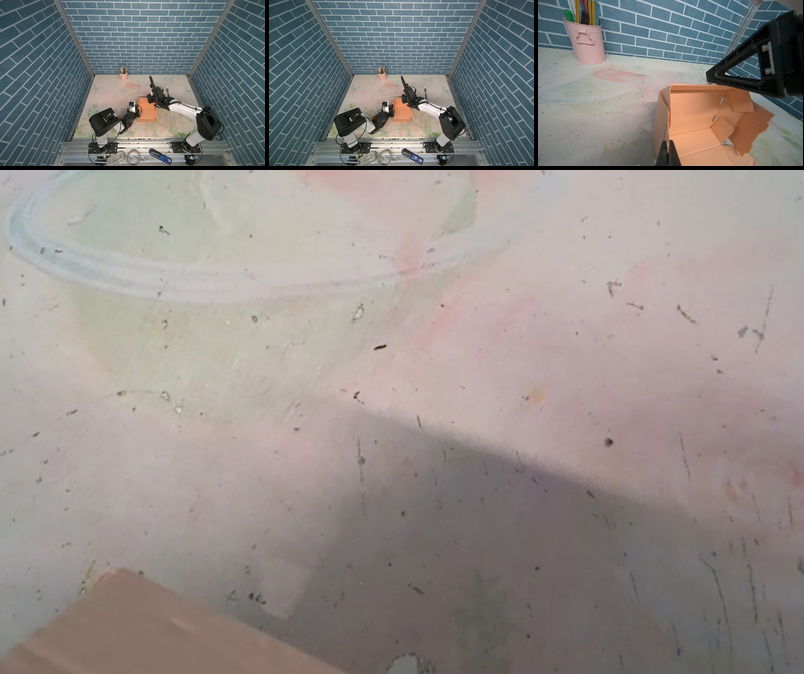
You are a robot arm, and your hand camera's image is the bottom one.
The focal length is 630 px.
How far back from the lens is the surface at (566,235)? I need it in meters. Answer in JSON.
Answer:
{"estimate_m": 0.272}
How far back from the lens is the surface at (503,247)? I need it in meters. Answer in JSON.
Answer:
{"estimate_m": 0.277}
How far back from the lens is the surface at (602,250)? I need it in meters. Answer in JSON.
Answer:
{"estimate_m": 0.266}
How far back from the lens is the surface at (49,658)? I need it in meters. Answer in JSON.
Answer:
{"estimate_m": 0.129}
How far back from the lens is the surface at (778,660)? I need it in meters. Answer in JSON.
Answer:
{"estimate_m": 0.201}
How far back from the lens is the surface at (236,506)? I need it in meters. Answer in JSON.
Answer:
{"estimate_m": 0.263}
